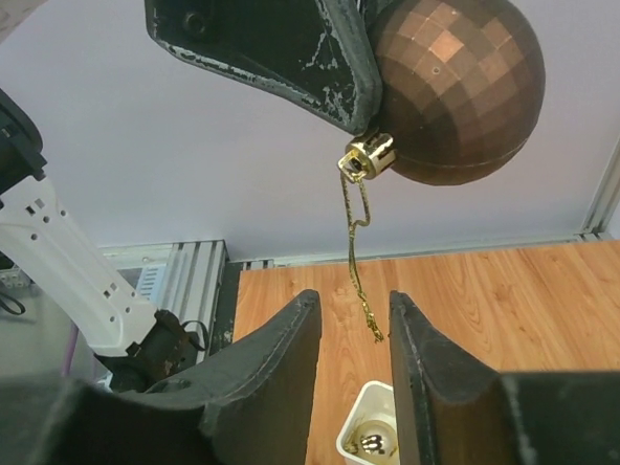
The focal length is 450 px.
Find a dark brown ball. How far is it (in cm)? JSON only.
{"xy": [459, 57], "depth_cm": 9.1}
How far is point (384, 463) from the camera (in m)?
0.502
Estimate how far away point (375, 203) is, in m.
0.813
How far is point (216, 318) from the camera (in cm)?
70.8
